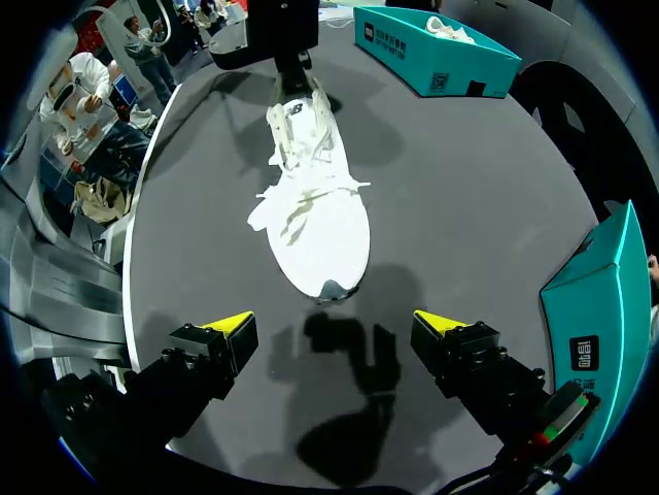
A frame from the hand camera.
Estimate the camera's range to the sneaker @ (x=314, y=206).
21 centimeters
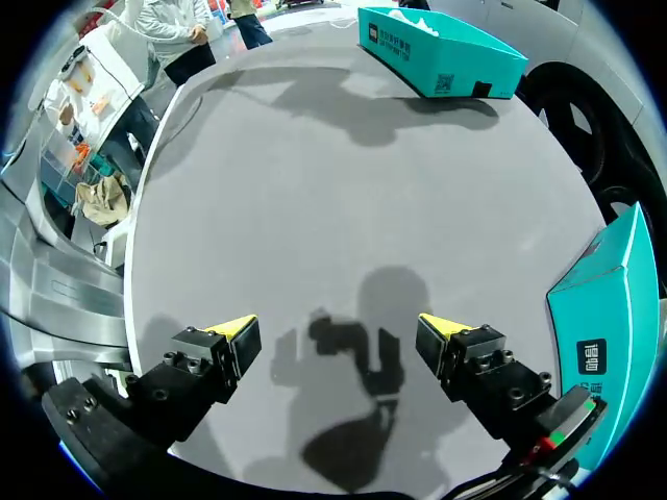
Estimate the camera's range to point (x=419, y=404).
17 centimeters
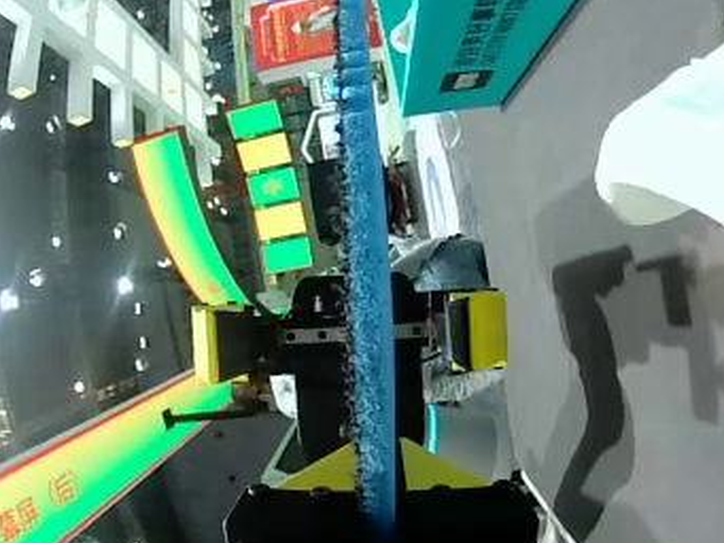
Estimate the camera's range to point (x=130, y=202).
678 centimeters
